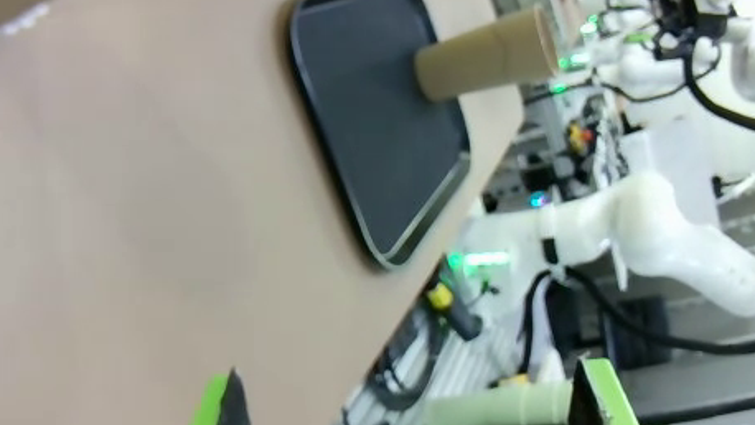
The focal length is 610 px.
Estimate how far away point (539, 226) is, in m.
1.024
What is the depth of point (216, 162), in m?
0.388
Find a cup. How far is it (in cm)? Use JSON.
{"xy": [508, 50], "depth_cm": 63.8}
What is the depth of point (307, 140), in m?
0.484
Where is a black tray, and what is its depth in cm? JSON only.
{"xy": [394, 147], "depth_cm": 61.4}
